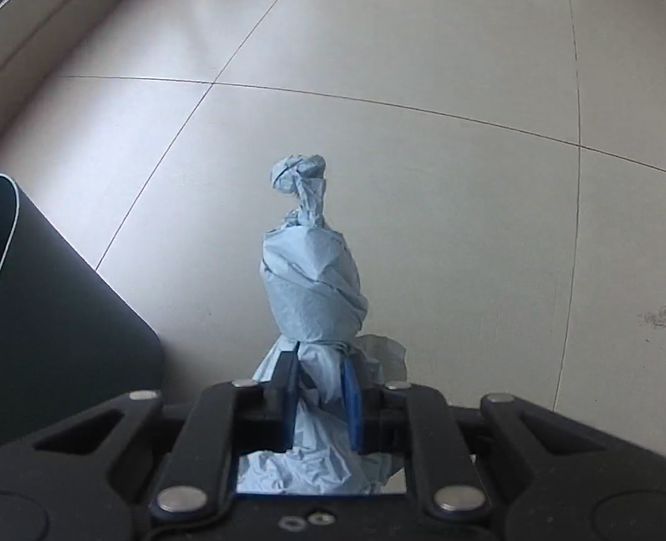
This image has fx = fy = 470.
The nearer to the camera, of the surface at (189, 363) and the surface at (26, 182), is the surface at (189, 363).
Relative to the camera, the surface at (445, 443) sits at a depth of seventy-six millimetres.
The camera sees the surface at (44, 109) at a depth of seven hundred seventy-five millimetres.
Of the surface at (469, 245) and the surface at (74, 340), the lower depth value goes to the surface at (74, 340).
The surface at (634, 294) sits five hundred thirteen millimetres from the camera.
